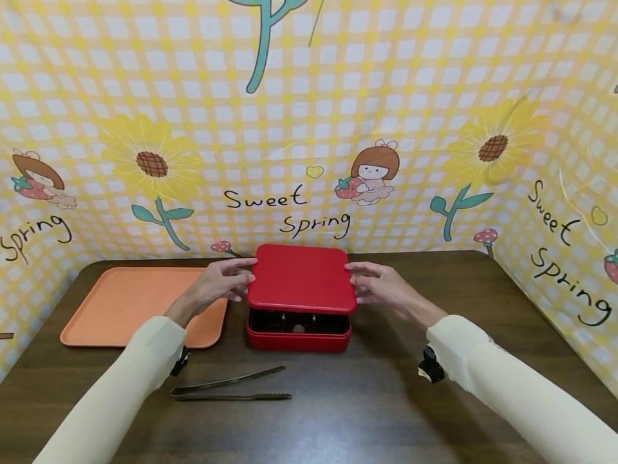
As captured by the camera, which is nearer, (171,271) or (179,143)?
(179,143)

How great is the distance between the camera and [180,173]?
21.65 inches

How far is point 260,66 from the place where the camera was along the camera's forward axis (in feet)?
1.419

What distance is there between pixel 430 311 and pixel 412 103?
1.205ft

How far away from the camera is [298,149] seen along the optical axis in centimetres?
54.7

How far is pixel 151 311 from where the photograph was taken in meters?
0.566

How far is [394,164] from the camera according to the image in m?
0.611

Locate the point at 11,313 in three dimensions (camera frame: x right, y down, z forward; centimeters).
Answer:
(-56.3, 17.1, 54.7)

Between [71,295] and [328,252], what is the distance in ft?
1.870

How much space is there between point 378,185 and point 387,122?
0.453 feet

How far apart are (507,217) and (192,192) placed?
0.681 m

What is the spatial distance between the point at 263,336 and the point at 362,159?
0.401 meters

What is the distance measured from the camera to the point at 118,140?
507 mm

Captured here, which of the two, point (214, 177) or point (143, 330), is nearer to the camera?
point (143, 330)

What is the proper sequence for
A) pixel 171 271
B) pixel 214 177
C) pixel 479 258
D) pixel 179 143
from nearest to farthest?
pixel 179 143 < pixel 214 177 < pixel 171 271 < pixel 479 258

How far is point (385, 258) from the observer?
3.110 feet

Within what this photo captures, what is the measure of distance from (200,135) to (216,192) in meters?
0.129

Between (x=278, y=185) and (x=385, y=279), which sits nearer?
(x=385, y=279)

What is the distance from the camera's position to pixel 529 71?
52.7 cm

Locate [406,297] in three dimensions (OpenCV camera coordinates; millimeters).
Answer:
(144, 109, 485)

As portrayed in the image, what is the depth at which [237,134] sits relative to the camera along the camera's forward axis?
1.643 ft

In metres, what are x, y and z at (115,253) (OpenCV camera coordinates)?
(-0.476, 0.060, 0.736)

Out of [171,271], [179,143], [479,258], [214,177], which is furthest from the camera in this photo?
[479,258]
